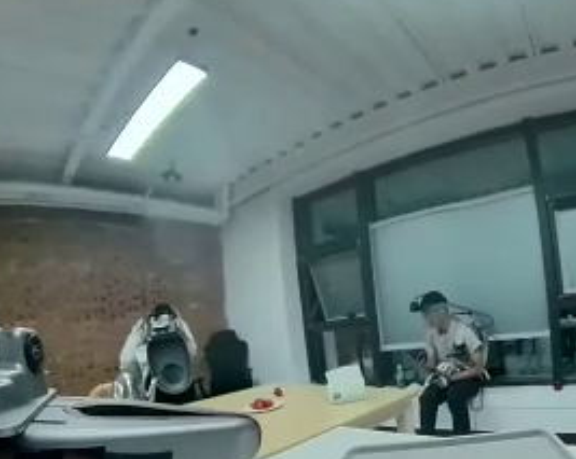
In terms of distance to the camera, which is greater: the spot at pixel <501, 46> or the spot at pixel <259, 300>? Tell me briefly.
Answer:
Farther: the spot at pixel <259, 300>
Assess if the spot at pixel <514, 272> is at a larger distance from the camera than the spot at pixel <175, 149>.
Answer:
No
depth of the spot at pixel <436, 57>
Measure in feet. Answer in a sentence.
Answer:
Its depth is about 7.2 ft.
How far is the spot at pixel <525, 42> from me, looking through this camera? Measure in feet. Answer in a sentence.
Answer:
The depth is 6.1 ft.
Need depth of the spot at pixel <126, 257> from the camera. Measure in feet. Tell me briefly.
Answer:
Depth: 12.1 ft.
